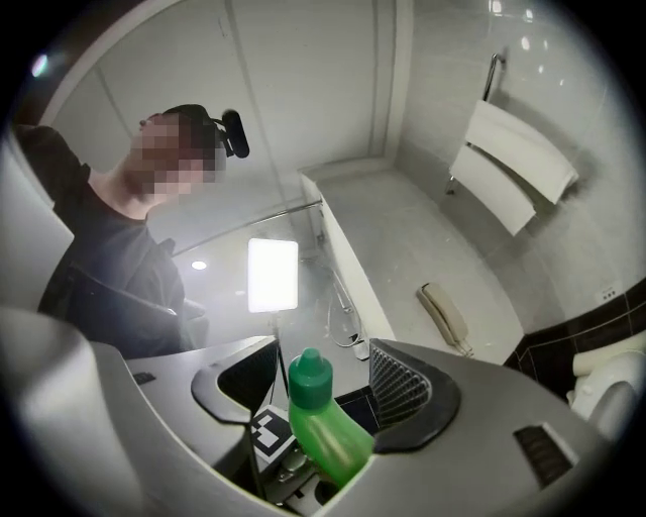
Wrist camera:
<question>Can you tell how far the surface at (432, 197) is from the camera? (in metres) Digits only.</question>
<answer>0.714</answer>
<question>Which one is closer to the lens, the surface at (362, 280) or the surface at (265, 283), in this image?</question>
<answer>surface at (362, 280)</answer>
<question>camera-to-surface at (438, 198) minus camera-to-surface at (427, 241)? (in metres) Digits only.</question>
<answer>0.092</answer>
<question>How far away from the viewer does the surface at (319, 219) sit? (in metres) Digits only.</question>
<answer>1.060</answer>
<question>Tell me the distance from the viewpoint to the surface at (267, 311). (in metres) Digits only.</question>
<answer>0.791</answer>
